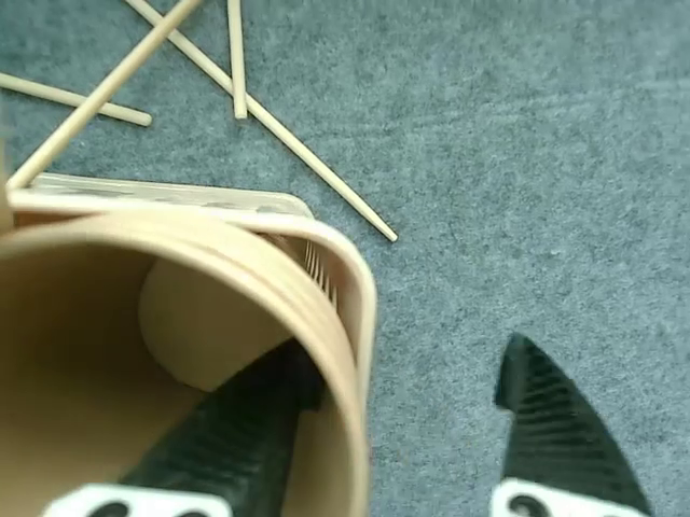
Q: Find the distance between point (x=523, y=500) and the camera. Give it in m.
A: 0.075 metres
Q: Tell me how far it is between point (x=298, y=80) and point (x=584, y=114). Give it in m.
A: 0.163 metres
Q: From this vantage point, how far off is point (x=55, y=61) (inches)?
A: 9.0 inches
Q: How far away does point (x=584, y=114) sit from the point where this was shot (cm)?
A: 27.8 centimetres
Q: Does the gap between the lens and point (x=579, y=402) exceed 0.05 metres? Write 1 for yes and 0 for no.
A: 1
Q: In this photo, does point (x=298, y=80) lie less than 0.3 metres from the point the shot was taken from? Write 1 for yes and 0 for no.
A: 1
